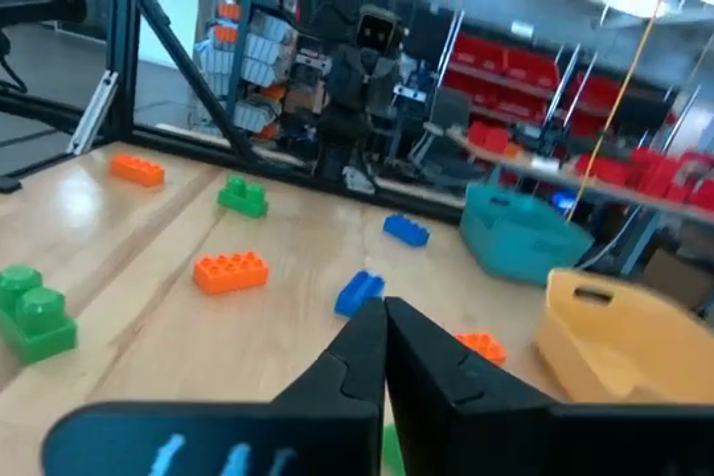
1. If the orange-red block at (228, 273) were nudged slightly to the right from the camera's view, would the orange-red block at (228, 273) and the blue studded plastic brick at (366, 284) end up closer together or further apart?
closer together
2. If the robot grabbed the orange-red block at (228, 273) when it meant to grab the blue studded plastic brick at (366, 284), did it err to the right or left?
left
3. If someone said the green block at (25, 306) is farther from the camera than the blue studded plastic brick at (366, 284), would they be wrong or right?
wrong
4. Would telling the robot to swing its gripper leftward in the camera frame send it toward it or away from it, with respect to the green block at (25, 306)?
toward it
